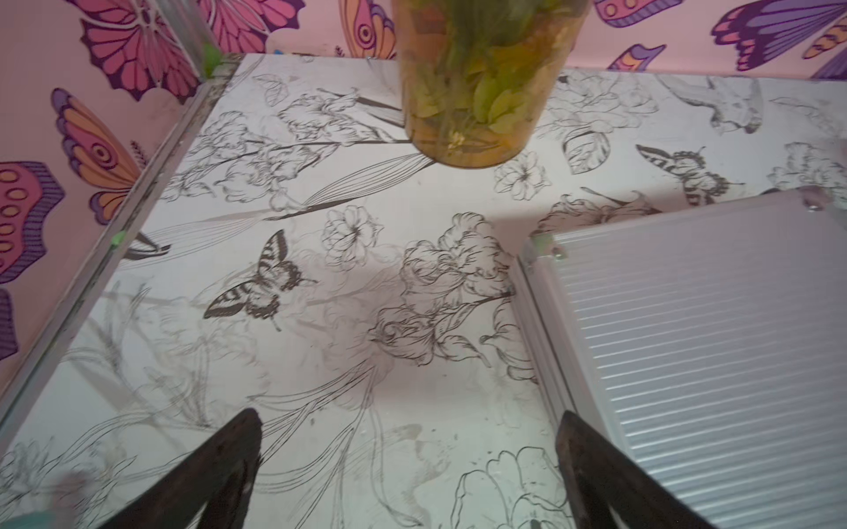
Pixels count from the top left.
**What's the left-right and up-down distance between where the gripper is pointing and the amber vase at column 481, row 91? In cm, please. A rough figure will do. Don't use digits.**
right six centimetres, up nine centimetres

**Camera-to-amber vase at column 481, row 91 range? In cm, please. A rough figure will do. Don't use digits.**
twenty-four centimetres

